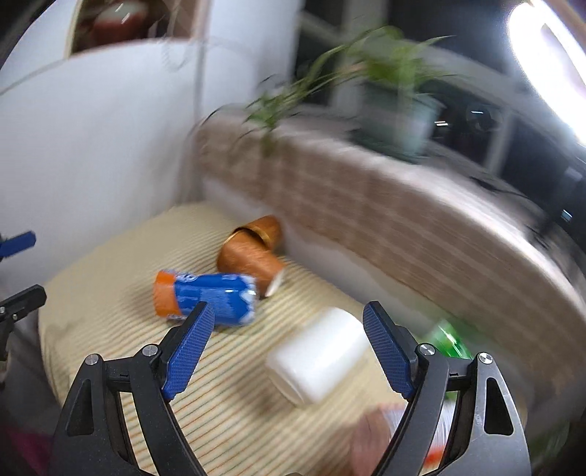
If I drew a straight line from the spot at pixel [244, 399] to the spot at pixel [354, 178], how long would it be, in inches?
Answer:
11.7 inches
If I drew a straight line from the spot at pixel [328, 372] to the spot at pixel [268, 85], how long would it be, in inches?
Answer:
25.8 inches
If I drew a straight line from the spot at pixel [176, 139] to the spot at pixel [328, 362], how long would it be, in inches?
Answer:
20.7 inches
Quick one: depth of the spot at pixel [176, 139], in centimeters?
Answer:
43.7 centimeters
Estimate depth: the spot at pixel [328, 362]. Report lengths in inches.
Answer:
7.3 inches
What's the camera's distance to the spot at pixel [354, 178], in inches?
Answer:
11.0 inches
